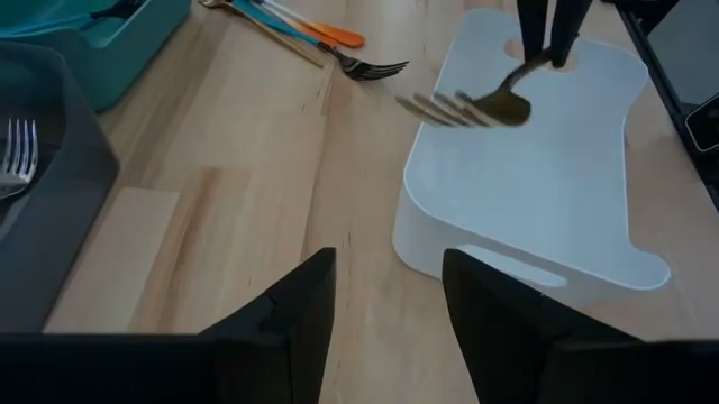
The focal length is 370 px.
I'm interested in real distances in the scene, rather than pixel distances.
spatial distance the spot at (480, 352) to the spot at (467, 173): 23 centimeters.
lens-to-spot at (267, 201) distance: 27 centimeters.
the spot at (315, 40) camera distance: 35 centimeters.
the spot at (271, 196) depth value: 27 centimeters.
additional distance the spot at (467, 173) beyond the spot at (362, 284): 5 centimeters.
